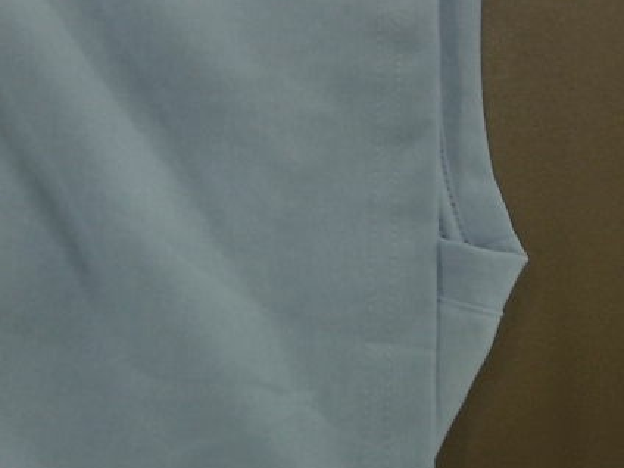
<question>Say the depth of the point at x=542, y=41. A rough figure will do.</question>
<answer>23 centimeters</answer>
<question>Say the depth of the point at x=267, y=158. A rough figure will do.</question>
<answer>21 centimeters</answer>
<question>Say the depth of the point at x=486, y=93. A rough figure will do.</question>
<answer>22 centimeters</answer>
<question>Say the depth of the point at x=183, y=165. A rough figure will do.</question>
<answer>20 centimeters</answer>
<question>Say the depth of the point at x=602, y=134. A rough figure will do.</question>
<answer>22 centimeters</answer>
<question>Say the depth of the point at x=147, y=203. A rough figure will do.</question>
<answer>20 centimeters</answer>
